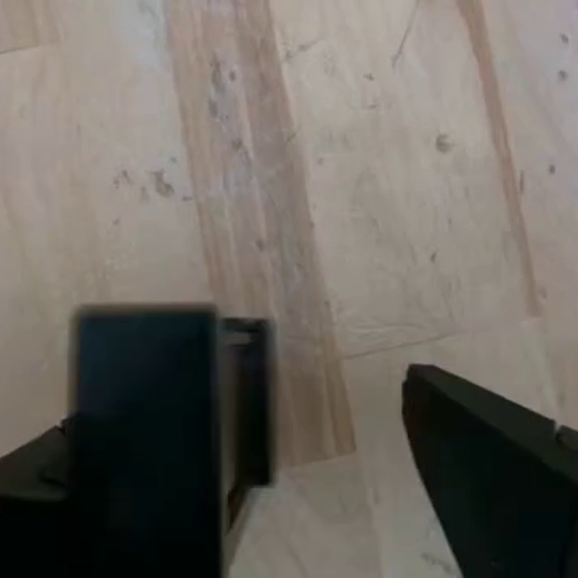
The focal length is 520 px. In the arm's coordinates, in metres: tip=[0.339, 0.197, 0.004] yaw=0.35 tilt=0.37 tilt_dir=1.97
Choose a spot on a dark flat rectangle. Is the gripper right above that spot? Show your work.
Dark flat rectangle: pixel (148, 419)
Going straight down, the gripper lands at: (283, 374)
Error right in the image: about -0.018 m
Error up in the image: about 0.004 m
Image right, in the arm's axes = (cos(yaw), sin(yaw)) = (cos(0.35), sin(0.35)) = (0.939, 0.343)
Image up, in the arm's axes = (-sin(yaw), cos(yaw)) = (-0.343, 0.939)
Move = error right * image right + error up * image up = -0.018 * (0.939, 0.343) + 0.004 * (-0.343, 0.939) = (-0.018, -0.002) m
Target = tip + move = (0.339, 0.197) + (-0.018, -0.002) = (0.321, 0.195) m
Distance to move = sqrt((-0.018)^2 + (-0.002)^2) = 0.018 m
Lined up (within 0.02 m)? 0.018 < 0.02, so yes
